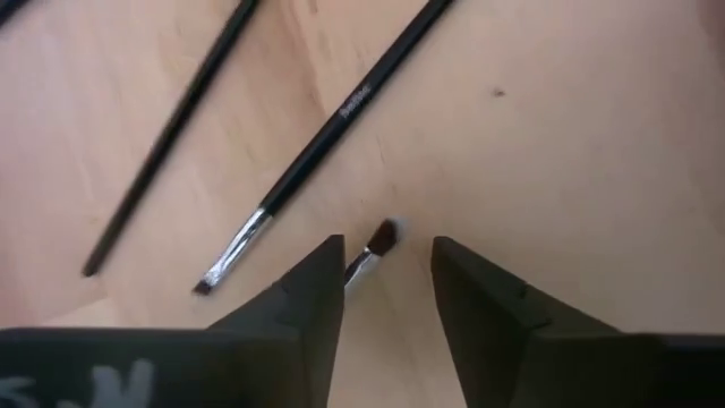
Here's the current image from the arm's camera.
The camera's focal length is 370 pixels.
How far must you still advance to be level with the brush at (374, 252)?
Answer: 0.7 cm or so.
